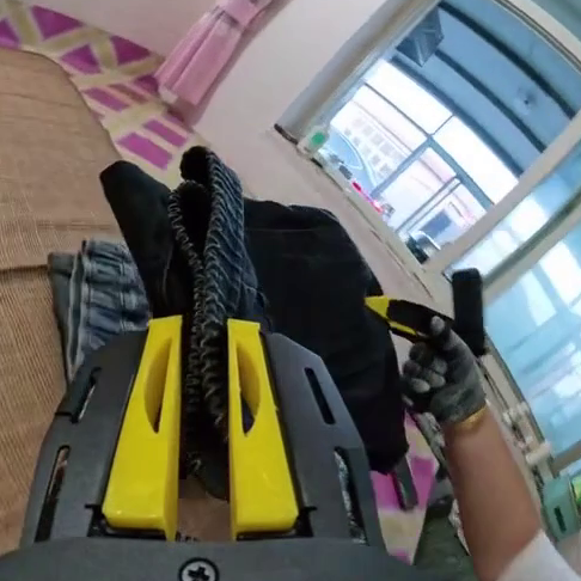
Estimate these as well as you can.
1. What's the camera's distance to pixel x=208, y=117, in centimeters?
approx. 166.7 centimeters
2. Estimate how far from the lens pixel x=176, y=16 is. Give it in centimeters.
approx. 150.8 centimeters
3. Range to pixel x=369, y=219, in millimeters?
approx. 1444 millimeters
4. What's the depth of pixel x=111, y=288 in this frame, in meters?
approx. 0.364 meters
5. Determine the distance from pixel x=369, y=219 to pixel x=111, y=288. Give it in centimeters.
approx. 125.0 centimeters
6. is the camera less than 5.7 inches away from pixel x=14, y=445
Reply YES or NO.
NO
